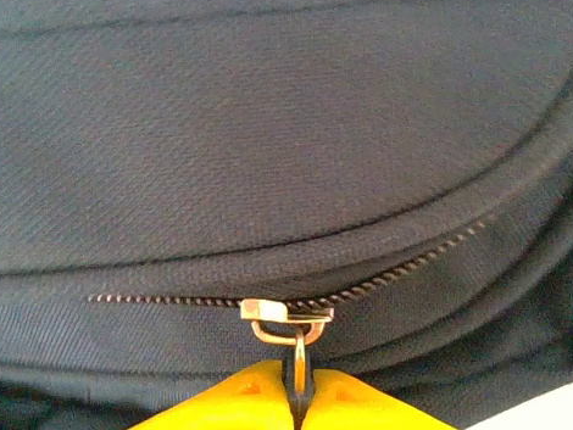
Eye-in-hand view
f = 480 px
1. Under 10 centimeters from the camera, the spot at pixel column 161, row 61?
Yes
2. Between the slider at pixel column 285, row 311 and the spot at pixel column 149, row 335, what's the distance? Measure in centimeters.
Approx. 3.1 centimeters
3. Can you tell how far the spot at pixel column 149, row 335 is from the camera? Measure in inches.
Approx. 3.8 inches
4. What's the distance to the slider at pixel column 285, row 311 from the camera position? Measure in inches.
Approx. 3.3 inches
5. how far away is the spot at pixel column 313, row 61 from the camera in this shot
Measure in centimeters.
Approx. 6.9 centimeters
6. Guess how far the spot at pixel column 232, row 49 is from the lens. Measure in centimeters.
Approx. 6.7 centimeters
